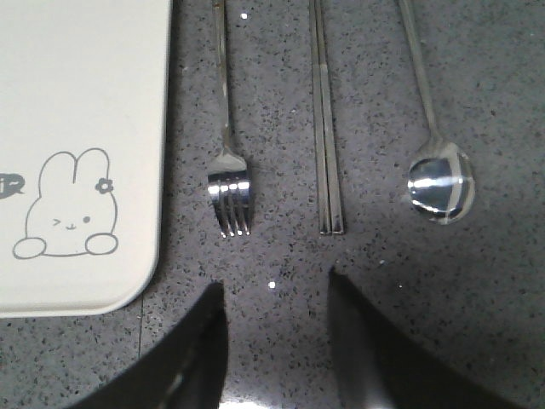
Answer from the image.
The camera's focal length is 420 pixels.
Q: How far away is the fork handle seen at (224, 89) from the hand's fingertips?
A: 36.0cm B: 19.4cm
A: B
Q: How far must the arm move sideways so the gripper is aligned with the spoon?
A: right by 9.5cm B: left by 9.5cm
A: A
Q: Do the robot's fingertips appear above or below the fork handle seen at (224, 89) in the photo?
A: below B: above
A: A
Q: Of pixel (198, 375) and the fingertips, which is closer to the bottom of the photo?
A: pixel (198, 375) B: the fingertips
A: A
